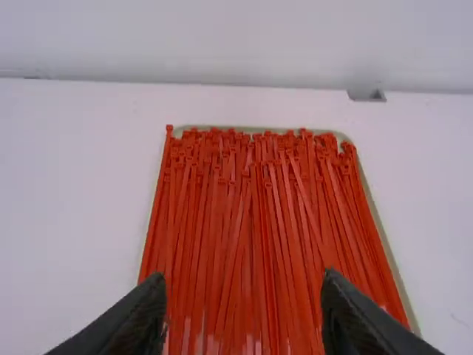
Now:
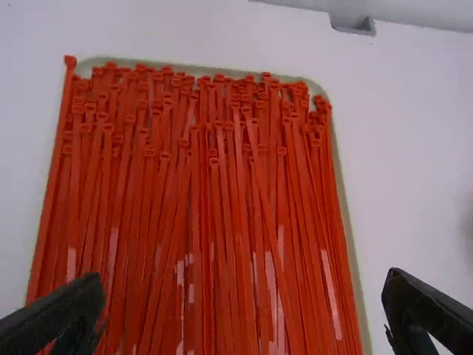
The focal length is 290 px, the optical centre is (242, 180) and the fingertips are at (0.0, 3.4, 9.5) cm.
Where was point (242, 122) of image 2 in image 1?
[287, 160]
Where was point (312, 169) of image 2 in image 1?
[345, 190]
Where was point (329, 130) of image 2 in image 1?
[356, 164]
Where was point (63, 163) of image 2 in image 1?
[164, 188]
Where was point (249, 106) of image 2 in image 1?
[291, 150]
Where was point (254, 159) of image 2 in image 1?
[298, 184]
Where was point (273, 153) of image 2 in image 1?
[312, 180]
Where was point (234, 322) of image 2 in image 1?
[291, 293]
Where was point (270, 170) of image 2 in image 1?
[311, 191]
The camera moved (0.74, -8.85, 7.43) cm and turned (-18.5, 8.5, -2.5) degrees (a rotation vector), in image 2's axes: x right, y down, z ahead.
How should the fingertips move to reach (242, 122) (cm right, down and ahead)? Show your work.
Match in image 1: (287, 160)
Lens distortion: small
Without the rotation = (287, 160) rotated by (18.5, -8.5, 2.5) degrees = (248, 62)
Parallax in y = 62 - 122 = -60 px
Pixels from centre = 62 - 180 = -118 px
Depth = (focal length * move down - pixels from centre * move ahead) / parallax = (290 * (-8.85) - (-118) * 7.43) / (-60) = (-2566.5 - (-876.74)) / (-60) = -1689.76 / (-60) = 28.2 cm
Right of the camera = (x - centre x) * depth / focal length = (242 - 242) * 28.2 / 290 = 0.0 cm
Down from the camera = (y - centre y) * depth / focal length = (122 - 180) * 28.2 / 290 = -5.6 cm
From the fingertips = (right, down, depth) - fingertips = (0.0, -5.6, 28.2) - (0.0, 3.4, 9.5) = (0.0, -9.0, 18.7) cm
Would the fingertips close on that exact spot? no
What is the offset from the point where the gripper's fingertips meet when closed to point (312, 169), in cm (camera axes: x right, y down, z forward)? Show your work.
Match in image 1: (345, 190)
Lens distortion: small
Without the rotation = (345, 190) rotated by (18.5, -8.5, 2.5) degrees = (303, 99)
Parallax in y = 99 - 169 = -70 px
Pixels from centre = 99 - 180 = -81 px
Depth = (focal length * move down - pixels from centre * move ahead) / parallax = (290 * (-8.85) - (-81) * 7.43) / (-70) = (-2566.5 - (-601.83)) / (-70) = -1964.67 / (-70) = 28.1 cm
Right of the camera = (x - centre x) * depth / focal length = (312 - 242) * 28.1 / 290 = 6.8 cm
Down from the camera = (y - centre y) * depth / focal length = (169 - 180) * 28.1 / 290 = -1.1 cm
From the fingertips = (right, down, depth) - fingertips = (6.8, -1.1, 28.1) - (0.0, 3.4, 9.5) = (6.8, -4.5, 18.6) cm
Would the fingertips close on that exact spot? no
